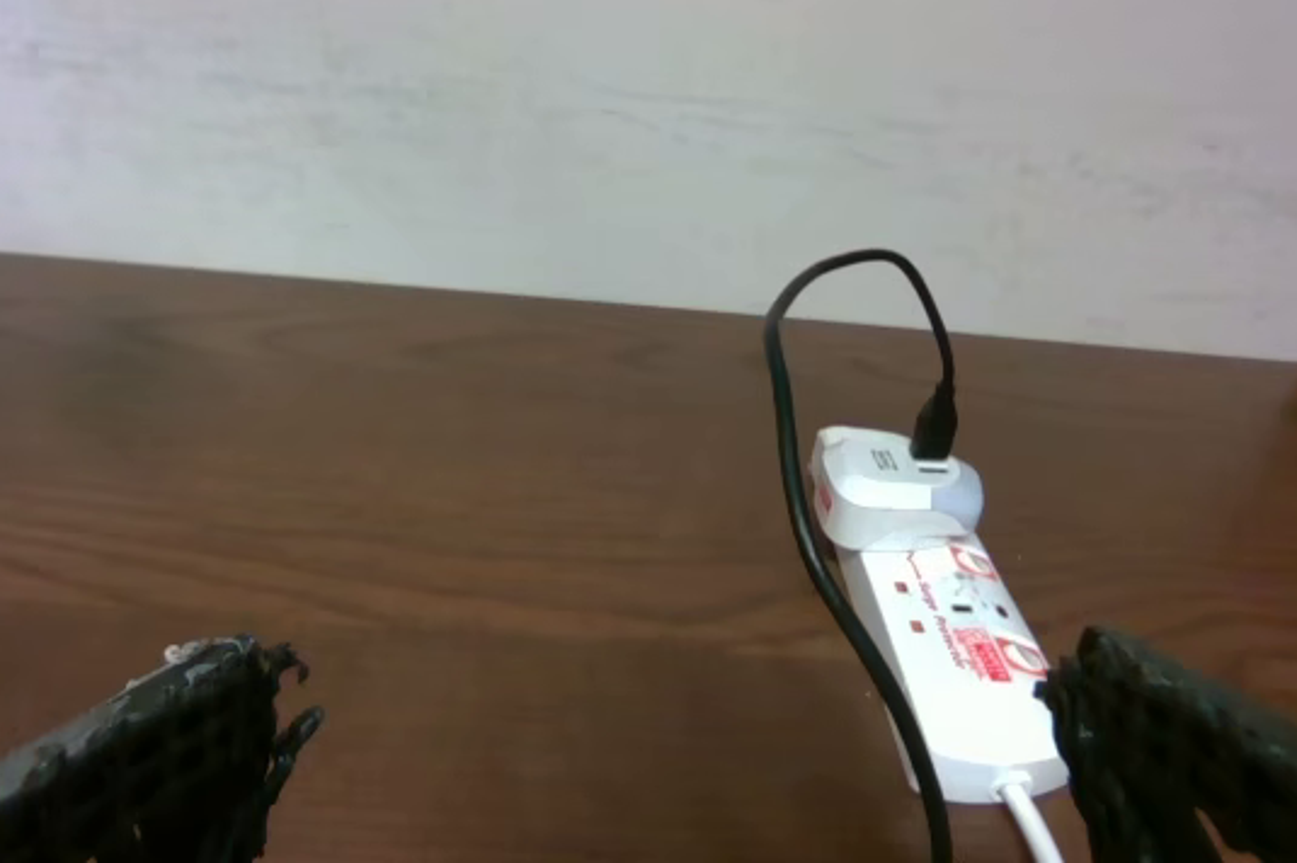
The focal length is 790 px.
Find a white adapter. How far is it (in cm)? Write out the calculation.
Pixel: (898, 503)
Opposite edges: (873, 432), (1006, 786)
Span in pixels = √((1006 − 873)² + (786 − 432)²) = 378 px
Real span ≈ 15.4 cm
Distance = focal length × real span / span in pixels = 790 × 15.4 / 378 = 32.2 cm
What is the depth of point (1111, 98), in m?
0.546
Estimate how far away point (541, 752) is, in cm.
27.5
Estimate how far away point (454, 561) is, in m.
0.355
